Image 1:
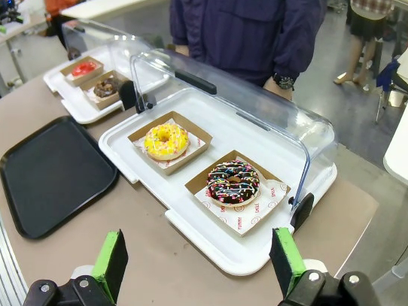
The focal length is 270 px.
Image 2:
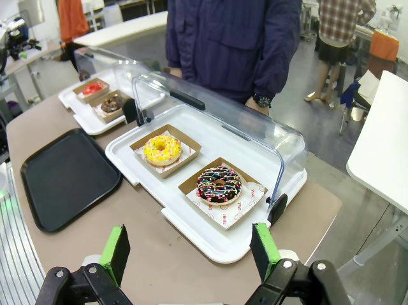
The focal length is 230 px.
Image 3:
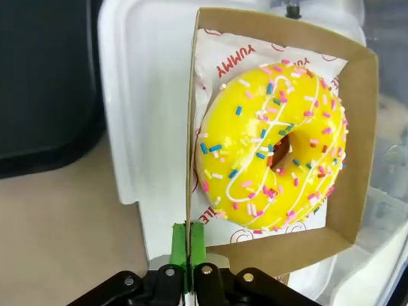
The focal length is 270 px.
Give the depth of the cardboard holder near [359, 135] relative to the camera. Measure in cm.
15.3 cm from the camera.
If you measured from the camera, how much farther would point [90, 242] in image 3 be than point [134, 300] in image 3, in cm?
Approximately 14.4 cm.
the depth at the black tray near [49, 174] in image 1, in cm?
Around 57.0 cm.
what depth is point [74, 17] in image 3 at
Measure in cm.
Maybe 17.4 cm.
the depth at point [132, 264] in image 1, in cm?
Depth: 41.4 cm.
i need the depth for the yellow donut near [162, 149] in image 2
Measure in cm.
The camera is 57.7 cm from the yellow donut near [162, 149] in image 2.
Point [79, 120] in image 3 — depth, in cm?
About 19.9 cm.
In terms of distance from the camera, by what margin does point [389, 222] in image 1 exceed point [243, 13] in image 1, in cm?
64.7 cm, approximately.
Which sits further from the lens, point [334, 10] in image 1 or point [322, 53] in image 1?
It's point [334, 10] in image 1.
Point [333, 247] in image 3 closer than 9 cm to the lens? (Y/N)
N
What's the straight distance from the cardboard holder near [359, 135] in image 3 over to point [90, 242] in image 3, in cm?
Around 24.2 cm, point to point.
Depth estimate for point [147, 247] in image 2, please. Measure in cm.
Point [147, 247] in image 2 sits about 41.6 cm away.
